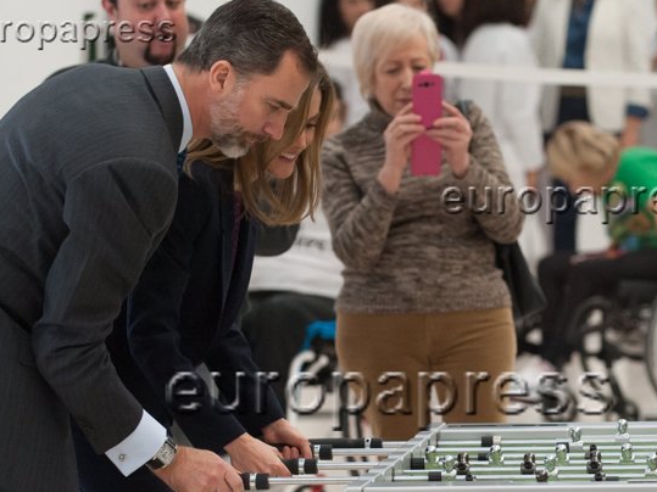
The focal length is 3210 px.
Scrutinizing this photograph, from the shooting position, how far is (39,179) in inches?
156

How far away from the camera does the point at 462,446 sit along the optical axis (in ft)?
16.1

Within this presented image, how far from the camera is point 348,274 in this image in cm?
666

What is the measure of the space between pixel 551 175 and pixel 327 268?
3038 mm

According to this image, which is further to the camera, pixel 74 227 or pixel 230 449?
pixel 230 449

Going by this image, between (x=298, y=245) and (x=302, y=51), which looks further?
(x=298, y=245)

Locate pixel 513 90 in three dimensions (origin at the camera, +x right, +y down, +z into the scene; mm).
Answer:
(719, -603, 12468)

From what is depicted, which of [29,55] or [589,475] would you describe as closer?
[589,475]

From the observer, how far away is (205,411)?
4937 millimetres

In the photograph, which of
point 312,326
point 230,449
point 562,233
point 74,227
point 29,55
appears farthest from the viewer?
point 562,233

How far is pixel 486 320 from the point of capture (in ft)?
21.2

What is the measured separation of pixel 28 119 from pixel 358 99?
24.0 ft

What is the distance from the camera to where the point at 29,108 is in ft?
13.4

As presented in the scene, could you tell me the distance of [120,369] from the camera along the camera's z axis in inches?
199

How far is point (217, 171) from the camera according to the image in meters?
5.08

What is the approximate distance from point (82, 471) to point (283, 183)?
637 mm

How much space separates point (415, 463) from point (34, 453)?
2.10ft

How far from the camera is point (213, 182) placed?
5.06 m

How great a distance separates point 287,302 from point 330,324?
0.50ft

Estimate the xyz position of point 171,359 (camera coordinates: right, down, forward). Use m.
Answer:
(-0.24, 0.17, 4.84)

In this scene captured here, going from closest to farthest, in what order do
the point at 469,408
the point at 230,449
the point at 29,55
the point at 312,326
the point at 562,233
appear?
the point at 230,449 → the point at 469,408 → the point at 29,55 → the point at 312,326 → the point at 562,233

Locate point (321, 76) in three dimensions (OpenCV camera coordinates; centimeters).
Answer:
(-1, -27, 506)

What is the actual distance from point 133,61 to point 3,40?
101 centimetres
